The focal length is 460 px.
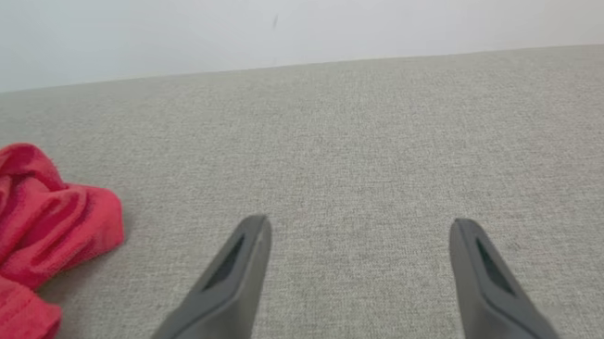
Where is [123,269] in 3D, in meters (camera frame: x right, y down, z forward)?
(-0.082, 0.046, 0.223)

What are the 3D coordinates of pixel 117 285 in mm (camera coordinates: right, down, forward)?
(-82, 52, 216)

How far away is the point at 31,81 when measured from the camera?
720 millimetres

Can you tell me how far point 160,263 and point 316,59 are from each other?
0.482m

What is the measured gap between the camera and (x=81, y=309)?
208 millimetres

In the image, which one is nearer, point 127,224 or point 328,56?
point 127,224

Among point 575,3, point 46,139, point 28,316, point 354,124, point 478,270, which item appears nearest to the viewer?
point 478,270

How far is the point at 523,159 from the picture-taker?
0.249 meters

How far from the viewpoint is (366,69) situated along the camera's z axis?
0.406 m

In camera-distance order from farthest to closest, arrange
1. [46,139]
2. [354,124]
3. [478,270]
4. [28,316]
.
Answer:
[46,139], [354,124], [28,316], [478,270]

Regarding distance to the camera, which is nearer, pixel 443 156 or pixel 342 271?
pixel 342 271

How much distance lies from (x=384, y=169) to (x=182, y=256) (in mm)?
114

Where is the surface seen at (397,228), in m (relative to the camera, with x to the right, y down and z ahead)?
(0.046, 0.029, 0.218)

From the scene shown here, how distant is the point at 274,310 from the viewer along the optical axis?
191 millimetres

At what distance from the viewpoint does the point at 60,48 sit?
68.6 cm

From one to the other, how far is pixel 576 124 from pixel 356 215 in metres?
0.165

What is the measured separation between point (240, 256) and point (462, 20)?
0.599 meters

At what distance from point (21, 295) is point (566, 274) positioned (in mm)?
214

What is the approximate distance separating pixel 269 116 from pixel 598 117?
227 mm

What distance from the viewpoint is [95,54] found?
2.245ft

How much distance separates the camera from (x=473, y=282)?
0.275 ft

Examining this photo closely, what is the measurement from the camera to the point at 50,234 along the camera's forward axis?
0.212 meters

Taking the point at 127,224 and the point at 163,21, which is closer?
the point at 127,224
